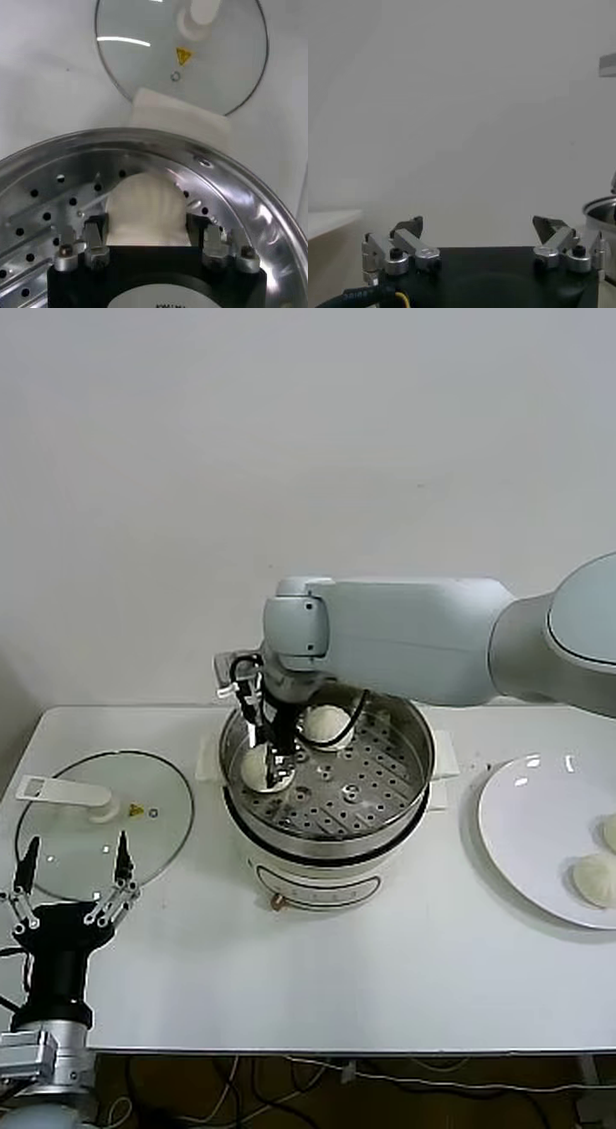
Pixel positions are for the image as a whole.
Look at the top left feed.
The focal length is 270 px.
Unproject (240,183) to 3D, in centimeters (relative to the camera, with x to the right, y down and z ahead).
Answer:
(7.3, 2.5, 24.0)

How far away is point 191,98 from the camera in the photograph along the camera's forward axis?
1.414ft

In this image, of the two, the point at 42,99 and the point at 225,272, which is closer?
the point at 225,272

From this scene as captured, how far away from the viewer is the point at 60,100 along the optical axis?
1.258 ft

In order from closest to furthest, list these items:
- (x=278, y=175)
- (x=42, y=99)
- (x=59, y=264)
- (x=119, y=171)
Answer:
(x=59, y=264)
(x=119, y=171)
(x=42, y=99)
(x=278, y=175)

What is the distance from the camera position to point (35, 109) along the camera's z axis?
37.4cm

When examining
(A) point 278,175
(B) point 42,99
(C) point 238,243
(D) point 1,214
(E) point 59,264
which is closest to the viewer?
(E) point 59,264

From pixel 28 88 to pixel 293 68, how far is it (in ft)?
1.412

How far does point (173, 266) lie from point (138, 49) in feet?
1.150

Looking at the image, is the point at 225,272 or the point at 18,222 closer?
the point at 225,272

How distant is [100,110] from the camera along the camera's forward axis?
0.397m

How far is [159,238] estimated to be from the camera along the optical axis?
0.750 feet

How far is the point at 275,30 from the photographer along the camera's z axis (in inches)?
18.87

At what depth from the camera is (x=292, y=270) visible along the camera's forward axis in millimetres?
210

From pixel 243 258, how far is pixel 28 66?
1.210 ft

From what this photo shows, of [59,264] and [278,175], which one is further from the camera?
[278,175]

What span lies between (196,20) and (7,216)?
0.335m

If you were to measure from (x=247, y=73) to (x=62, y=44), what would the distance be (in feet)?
0.967

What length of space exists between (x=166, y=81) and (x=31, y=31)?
21.1 centimetres

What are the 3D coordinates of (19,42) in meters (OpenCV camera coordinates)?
(-0.192, -0.160, 0.377)

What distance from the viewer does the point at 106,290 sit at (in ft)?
0.424

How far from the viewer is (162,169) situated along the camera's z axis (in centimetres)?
25.8

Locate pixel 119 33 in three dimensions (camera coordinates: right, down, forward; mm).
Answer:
(-53, -182, 413)
